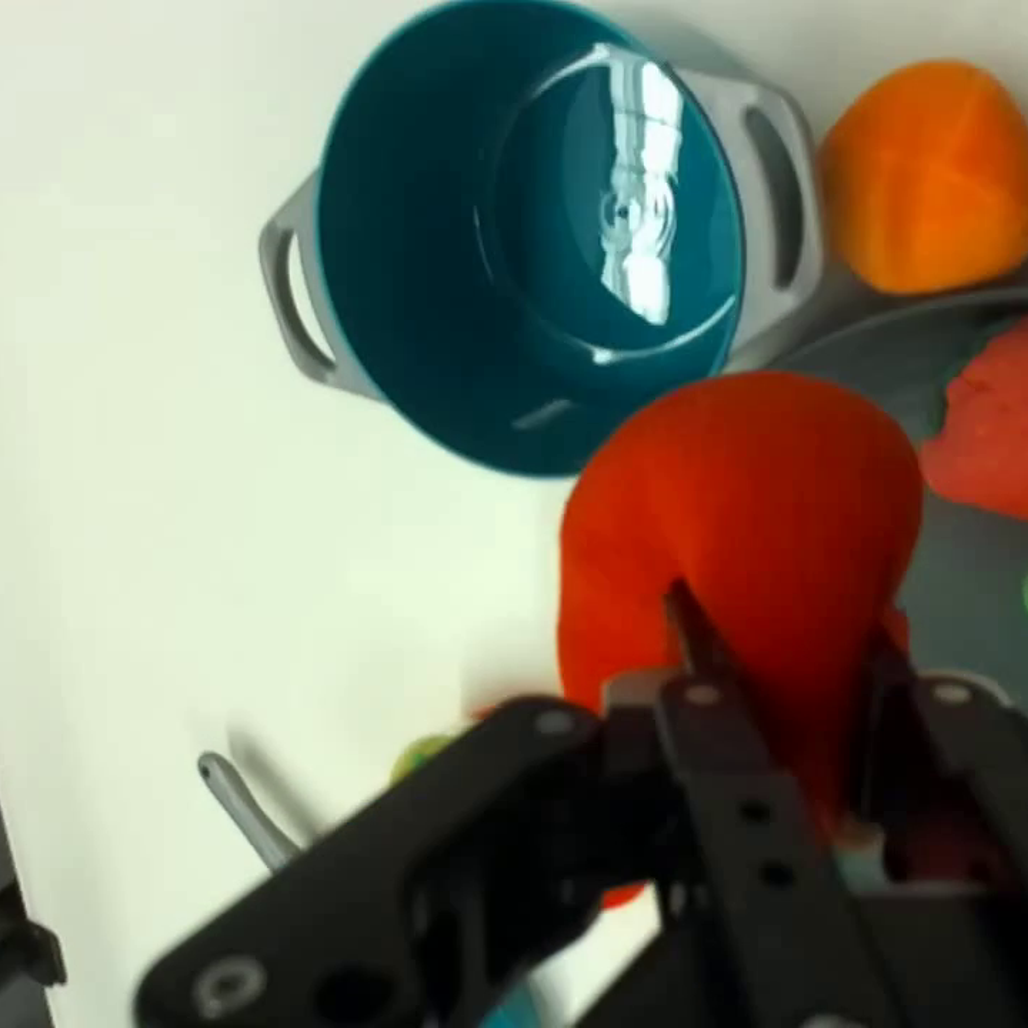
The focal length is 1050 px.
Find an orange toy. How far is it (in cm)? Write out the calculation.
Position in the image: (928, 159)
Endpoints: (914, 65), (952, 289)
Size in pixels = sqrt((952 - 914)^2 + (289 - 65)^2) = 227 px
Actual size ≈ 5.4 cm
Depth = focal length * actual size / size in pixels = 1050 * 5.4 / 227 = 25.0 cm
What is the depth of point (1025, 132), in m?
0.25
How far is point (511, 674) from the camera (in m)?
0.41
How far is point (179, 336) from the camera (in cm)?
41.1
